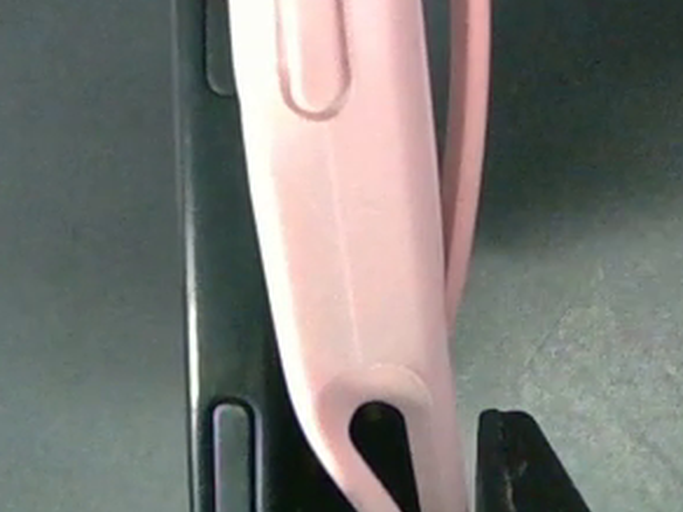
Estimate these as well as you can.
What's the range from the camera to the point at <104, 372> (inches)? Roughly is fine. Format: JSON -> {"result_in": 10}
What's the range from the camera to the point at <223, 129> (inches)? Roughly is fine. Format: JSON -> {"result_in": 3}
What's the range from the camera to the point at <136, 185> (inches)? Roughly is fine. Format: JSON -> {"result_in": 8}
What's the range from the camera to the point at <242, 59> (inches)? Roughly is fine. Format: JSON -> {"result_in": 2}
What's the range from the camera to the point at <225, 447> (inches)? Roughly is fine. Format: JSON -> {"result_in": 3}
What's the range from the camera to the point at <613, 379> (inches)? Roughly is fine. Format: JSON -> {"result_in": 7}
